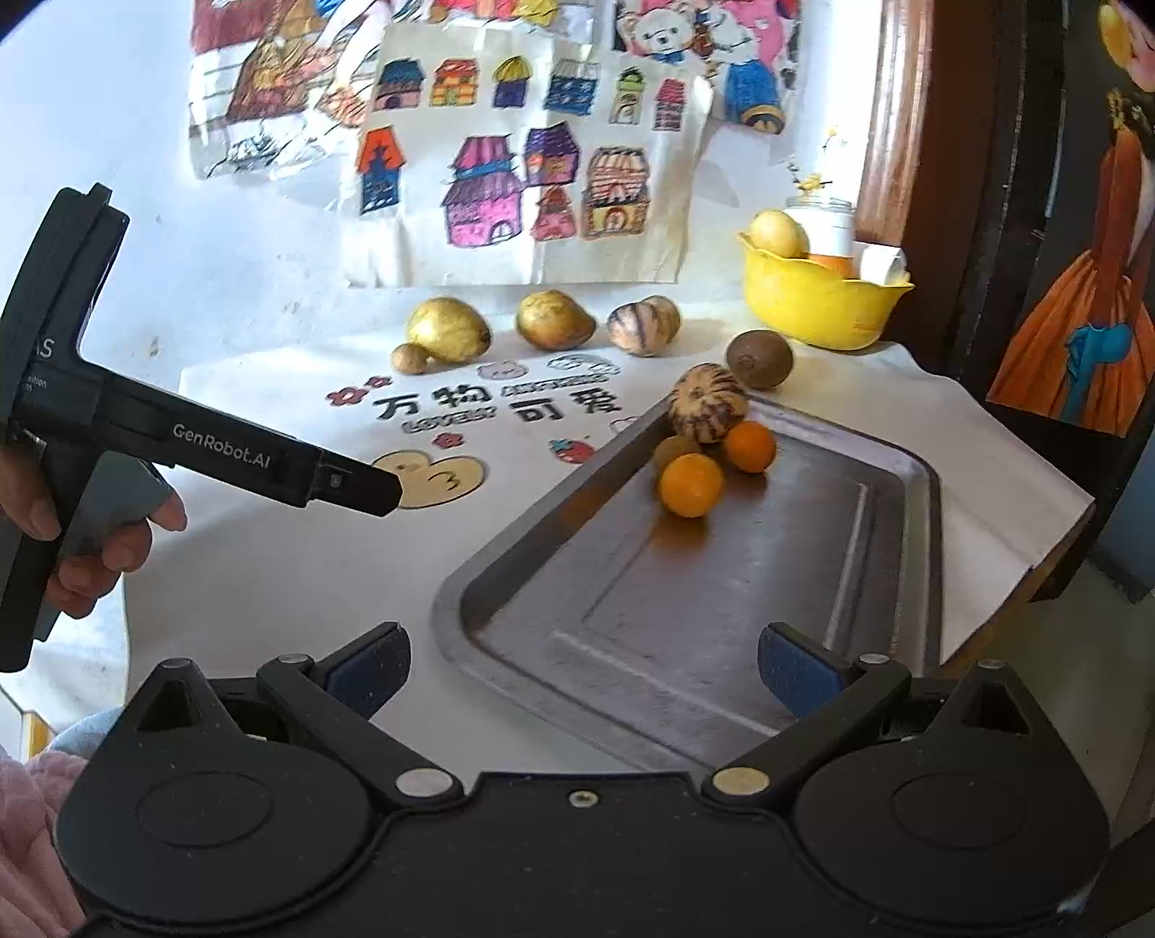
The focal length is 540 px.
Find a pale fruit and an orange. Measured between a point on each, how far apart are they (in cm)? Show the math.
Pale fruit: at (776, 232), depth ≈ 45.8 cm
Orange: at (691, 483), depth ≈ 27.1 cm
Difference across the image ≈ 28.5 cm
Depth difference = 45.8 - 27.1 = 18.7 cm
Distance = √(difference across the image² + depth difference²) = √(28.5² + 18.7²) = 34.1 cm
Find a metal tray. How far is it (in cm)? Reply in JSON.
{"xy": [619, 617], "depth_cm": 22.8}
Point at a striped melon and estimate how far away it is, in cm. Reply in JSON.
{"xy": [707, 402], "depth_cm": 32.3}
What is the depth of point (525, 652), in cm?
20.8
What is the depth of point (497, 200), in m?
0.445
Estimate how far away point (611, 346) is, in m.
0.474
